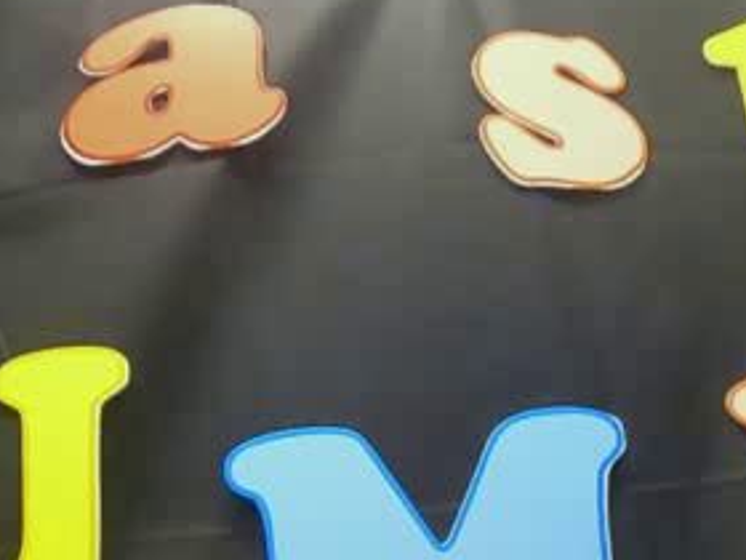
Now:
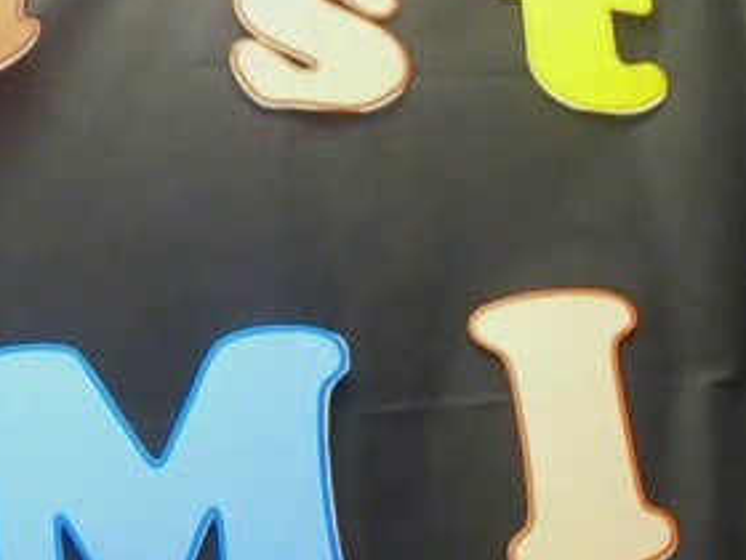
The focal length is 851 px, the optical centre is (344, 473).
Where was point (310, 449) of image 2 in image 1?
[592, 529]
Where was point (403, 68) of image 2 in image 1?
[641, 143]
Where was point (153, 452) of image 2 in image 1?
[439, 534]
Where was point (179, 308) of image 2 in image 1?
[454, 388]
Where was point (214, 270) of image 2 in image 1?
[484, 350]
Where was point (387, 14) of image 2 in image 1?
[617, 88]
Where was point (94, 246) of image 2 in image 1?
[368, 326]
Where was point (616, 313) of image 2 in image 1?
out of view
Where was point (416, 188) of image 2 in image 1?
[664, 263]
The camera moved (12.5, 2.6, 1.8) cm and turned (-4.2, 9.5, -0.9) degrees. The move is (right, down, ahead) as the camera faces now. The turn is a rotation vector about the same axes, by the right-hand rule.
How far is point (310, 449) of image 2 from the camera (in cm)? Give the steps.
Match in image 1: (592, 529)
Lens distortion: too large to triangulate
Depth ≈ 72.9 cm
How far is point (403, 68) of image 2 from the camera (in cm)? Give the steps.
Match in image 1: (641, 143)
Lens distortion: too large to triangulate
Depth ≈ 78.3 cm
